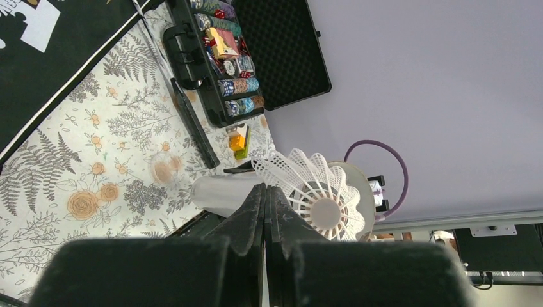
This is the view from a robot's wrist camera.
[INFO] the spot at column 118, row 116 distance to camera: 45.6 centimeters
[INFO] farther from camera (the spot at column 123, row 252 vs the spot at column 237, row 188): the spot at column 237, row 188
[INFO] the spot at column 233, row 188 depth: 37.3 centimeters
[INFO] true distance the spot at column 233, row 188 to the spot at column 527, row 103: 77.3 centimeters
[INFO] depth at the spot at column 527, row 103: 67.8 centimeters
